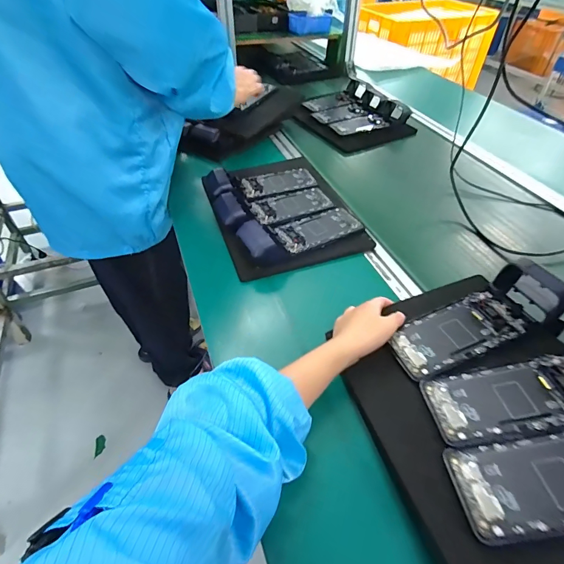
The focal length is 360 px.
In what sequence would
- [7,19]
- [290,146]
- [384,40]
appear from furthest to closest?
[384,40], [290,146], [7,19]

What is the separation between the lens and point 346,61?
4.475 feet

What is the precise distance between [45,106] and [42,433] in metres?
1.104

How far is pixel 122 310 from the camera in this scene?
1116 mm

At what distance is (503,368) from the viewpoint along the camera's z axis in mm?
405

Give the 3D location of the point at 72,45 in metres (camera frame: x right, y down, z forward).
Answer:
(-0.295, -0.333, 0.511)

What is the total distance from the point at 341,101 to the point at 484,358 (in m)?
0.972

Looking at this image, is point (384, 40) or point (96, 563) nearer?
point (96, 563)

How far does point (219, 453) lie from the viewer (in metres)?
0.308

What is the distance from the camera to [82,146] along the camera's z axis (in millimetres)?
606

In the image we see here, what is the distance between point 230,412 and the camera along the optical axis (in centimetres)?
33.9

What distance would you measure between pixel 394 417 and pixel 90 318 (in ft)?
4.880

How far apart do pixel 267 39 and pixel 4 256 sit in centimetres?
143.8

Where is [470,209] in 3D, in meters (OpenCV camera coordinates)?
(0.409, -0.158, 0.789)

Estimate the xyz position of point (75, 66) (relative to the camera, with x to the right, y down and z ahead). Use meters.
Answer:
(-0.301, -0.314, 0.529)

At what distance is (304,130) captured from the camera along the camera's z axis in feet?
3.317

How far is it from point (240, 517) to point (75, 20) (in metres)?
0.638

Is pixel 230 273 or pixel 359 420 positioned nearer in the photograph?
pixel 359 420

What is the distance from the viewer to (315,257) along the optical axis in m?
0.627

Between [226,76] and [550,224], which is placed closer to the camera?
[226,76]

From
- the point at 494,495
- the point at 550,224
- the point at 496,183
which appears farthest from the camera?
the point at 496,183

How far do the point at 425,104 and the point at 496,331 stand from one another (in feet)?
4.619

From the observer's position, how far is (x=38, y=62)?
51.7 cm
